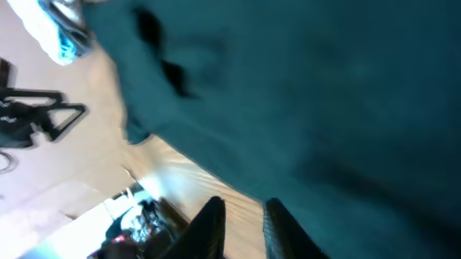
Alignment to the clothes at (324, 79), two components please: lateral and vertical. Round it. Don't use digits.
Answer:
Right by three centimetres and up by four centimetres.
Distance the end effector must still advance to draw level with the clothes at (324, 79)? Round it. Don't use digits.
Answer:
Three centimetres.
